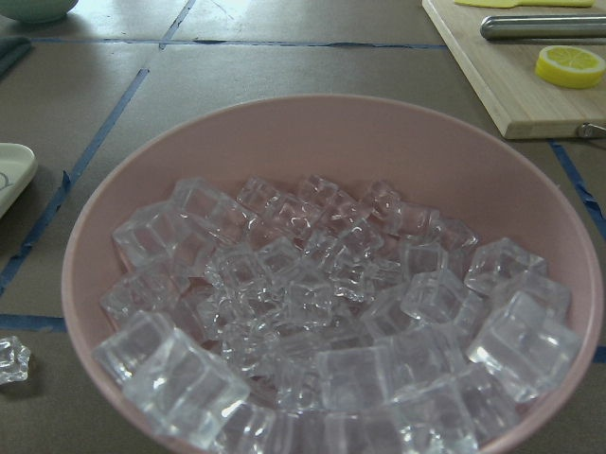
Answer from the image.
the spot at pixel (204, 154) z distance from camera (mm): 233
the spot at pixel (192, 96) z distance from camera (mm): 441
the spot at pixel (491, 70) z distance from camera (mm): 438
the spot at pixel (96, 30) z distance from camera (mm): 561
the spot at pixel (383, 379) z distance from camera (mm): 159
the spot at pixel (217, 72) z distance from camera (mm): 477
